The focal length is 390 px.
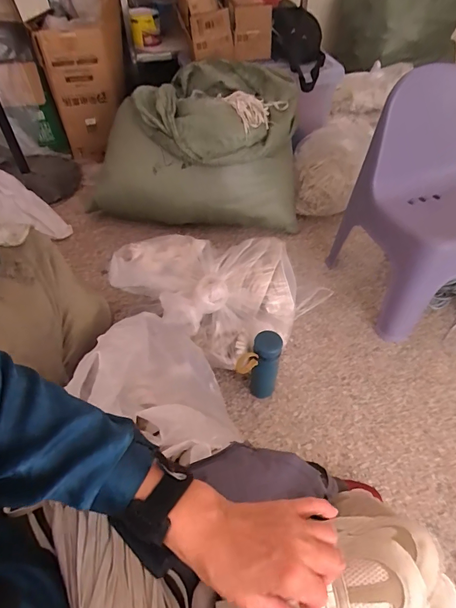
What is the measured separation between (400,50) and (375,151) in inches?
37.88

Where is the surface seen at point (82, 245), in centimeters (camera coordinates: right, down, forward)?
(-50.0, -19.9, 139.1)

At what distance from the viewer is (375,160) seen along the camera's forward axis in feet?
3.28

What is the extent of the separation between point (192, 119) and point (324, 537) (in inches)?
46.85

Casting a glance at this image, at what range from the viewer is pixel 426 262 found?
0.96 meters

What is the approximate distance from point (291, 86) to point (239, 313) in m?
0.77

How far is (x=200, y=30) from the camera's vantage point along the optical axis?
1314mm

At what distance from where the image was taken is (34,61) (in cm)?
154.5

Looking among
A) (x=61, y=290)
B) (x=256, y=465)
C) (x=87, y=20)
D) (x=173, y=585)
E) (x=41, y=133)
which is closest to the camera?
(x=173, y=585)

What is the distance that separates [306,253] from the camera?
135.4 cm

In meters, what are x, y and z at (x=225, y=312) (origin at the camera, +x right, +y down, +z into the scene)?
(-0.006, 0.022, 0.947)

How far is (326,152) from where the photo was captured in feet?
4.40

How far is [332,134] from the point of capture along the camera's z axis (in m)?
1.38

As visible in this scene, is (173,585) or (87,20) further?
(87,20)

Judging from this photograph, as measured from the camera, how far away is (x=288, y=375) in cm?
103.4

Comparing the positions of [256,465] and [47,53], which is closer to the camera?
[256,465]

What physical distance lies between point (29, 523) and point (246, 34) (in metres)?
1.45

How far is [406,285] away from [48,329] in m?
0.87

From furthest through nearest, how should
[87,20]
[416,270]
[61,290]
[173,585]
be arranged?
[87,20]
[416,270]
[61,290]
[173,585]

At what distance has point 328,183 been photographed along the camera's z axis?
134.0 centimetres

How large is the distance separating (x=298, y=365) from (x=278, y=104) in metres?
0.81

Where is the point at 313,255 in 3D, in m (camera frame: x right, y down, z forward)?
(0.300, -0.165, 1.341)

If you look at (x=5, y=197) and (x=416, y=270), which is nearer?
(x=416, y=270)
